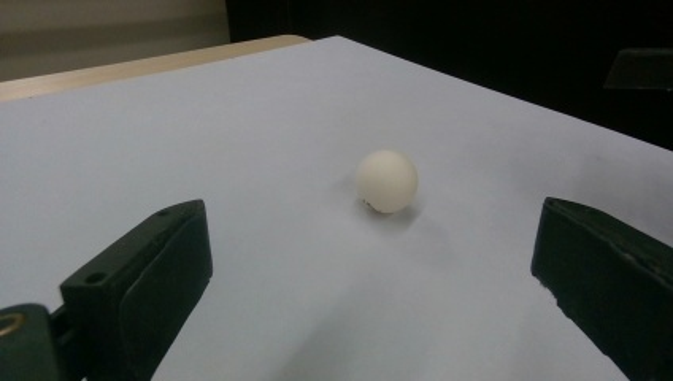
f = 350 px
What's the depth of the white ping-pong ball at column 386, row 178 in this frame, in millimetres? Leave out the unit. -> 203
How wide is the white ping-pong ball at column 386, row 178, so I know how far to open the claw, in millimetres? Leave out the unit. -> 36
